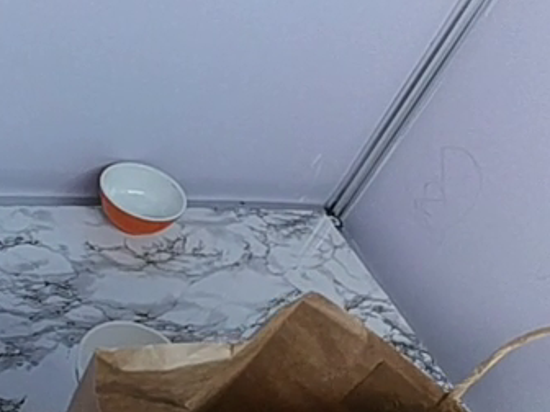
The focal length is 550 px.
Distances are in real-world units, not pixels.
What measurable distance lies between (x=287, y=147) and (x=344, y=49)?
0.185 meters

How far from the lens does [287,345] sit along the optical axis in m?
0.286

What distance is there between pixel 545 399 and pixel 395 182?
45.1 cm

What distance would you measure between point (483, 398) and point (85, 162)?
696 millimetres

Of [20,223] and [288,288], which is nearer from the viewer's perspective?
[20,223]

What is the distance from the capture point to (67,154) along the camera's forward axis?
2.253 ft

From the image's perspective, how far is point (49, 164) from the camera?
680 millimetres

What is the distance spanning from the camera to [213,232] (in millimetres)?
799

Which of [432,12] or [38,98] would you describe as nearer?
[38,98]

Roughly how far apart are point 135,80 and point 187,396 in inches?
19.42

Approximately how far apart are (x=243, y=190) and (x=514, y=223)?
436 millimetres

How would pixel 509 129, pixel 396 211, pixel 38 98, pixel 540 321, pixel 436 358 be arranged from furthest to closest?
1. pixel 396 211
2. pixel 436 358
3. pixel 509 129
4. pixel 540 321
5. pixel 38 98

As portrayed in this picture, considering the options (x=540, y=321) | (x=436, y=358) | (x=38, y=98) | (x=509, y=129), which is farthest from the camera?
(x=436, y=358)

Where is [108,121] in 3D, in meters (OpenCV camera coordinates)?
(-0.212, -0.111, 0.687)

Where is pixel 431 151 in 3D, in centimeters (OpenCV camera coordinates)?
(26.5, -9.6, 91.6)

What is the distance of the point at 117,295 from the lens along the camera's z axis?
0.616 meters

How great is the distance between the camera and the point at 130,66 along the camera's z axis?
650mm

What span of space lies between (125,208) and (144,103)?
0.463 ft

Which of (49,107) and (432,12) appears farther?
(432,12)

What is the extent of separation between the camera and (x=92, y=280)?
61.7 cm

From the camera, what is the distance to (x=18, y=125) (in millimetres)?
619

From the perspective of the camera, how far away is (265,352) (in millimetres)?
288

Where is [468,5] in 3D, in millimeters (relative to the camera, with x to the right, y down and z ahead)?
(315, -331, 831)
